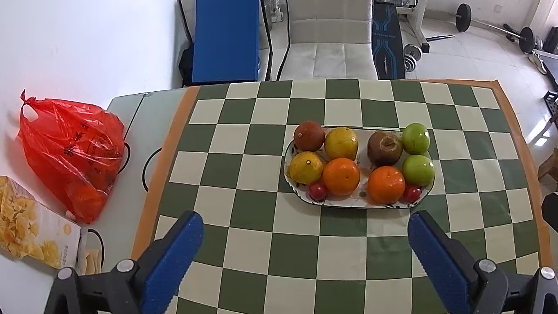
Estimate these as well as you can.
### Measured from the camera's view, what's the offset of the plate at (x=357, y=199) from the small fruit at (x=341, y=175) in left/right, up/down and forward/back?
right by 3 centimetres; down by 5 centimetres; forward by 2 centimetres

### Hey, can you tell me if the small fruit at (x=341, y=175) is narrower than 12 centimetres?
yes

